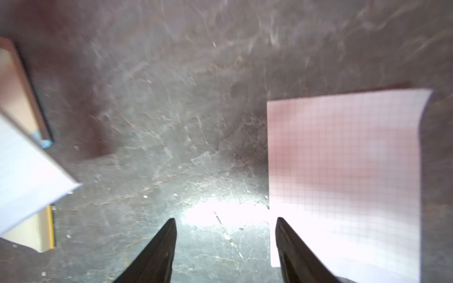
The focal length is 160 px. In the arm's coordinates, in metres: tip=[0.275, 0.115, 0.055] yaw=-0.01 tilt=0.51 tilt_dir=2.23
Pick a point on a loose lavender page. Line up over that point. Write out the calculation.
Loose lavender page: at (343, 183)
Where the gripper would land: (241, 196)
Offset right in the image ~ 0.074 m
Offset up in the image ~ 0.020 m
Image right, in the arm's axes = (cos(yaw), sin(yaw)) = (cos(-0.01), sin(-0.01)) = (1.000, -0.010)
Image up, in the arm's axes = (-sin(yaw), cos(yaw)) = (0.010, 1.000)
Move = offset right * image right + offset up * image up = 0.074 * (1.000, -0.010) + 0.020 * (0.010, 1.000) = (0.074, 0.019) m
Goal = tip + move = (0.275, 0.115) + (0.074, 0.019) = (0.349, 0.134) m
Length of the move = sqrt(0.074**2 + 0.019**2) = 0.076 m
Lined up to begin with (within 0.02 m)? 0.076 >= 0.02, so no
